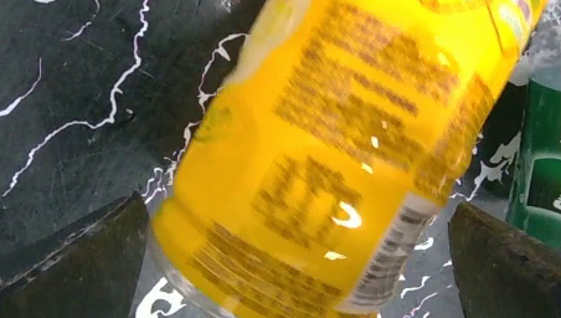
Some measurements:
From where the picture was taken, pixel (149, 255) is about 7.4 inches away.
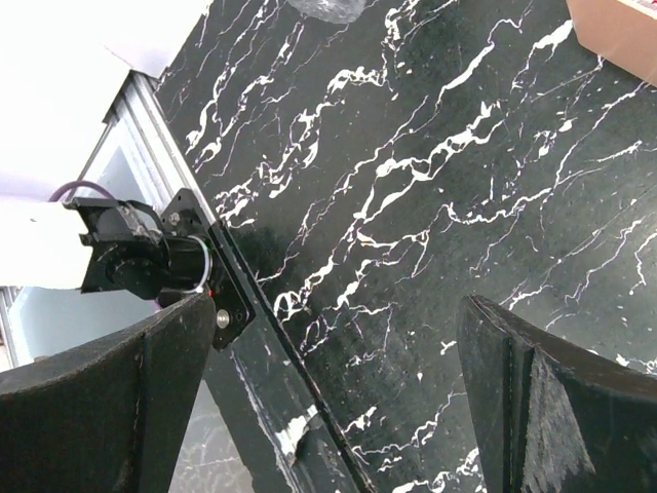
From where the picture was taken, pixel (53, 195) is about 29.8 inches away.
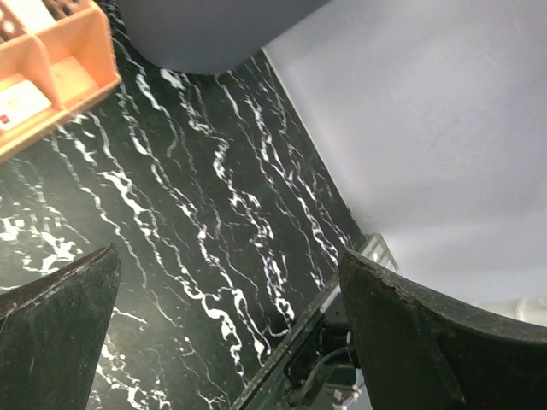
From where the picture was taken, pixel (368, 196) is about 29.9 inches away.
